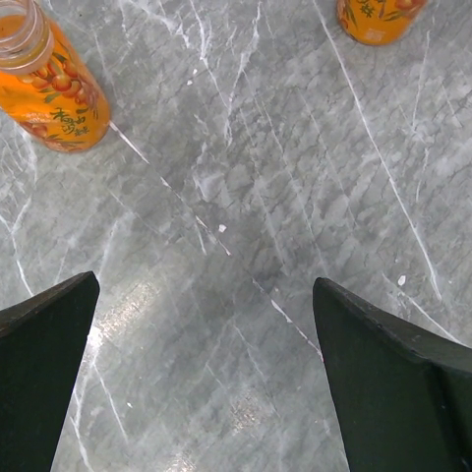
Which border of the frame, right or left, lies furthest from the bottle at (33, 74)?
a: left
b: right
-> b
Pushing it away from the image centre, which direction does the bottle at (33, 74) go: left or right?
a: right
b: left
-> b
